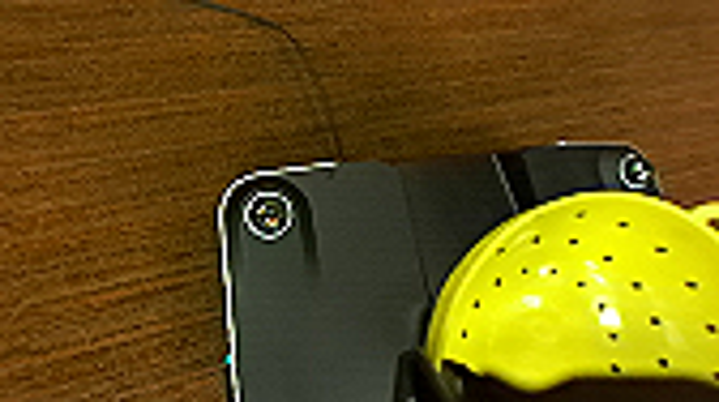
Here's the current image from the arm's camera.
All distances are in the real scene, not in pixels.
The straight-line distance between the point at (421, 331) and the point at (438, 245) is 0.13 m.
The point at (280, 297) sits 0.44 m from the camera.
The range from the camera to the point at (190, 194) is 0.71 m.
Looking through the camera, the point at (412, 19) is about 0.89 m away.
